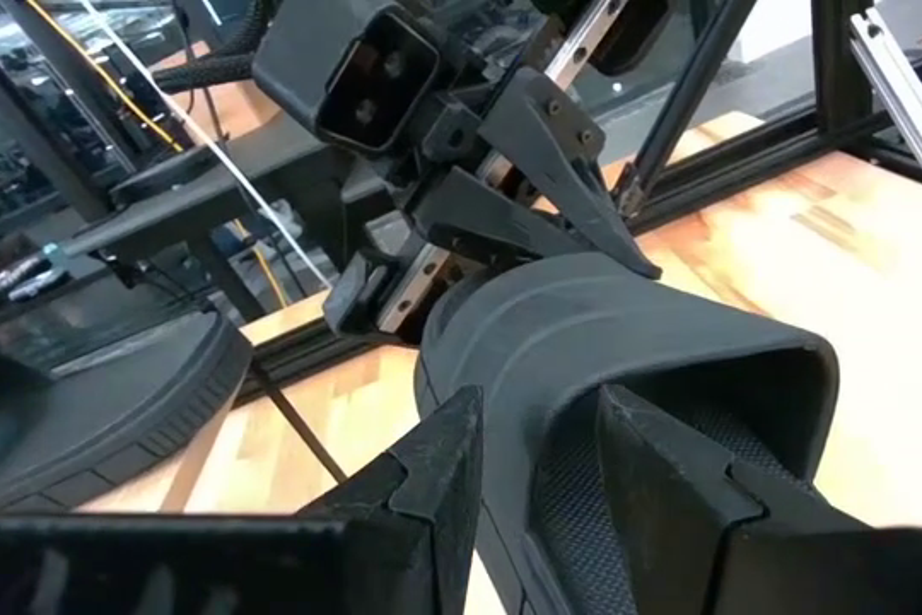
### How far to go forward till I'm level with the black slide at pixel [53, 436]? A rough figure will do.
about 109 mm

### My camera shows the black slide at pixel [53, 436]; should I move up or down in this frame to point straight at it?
down

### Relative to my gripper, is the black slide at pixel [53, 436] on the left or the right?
left

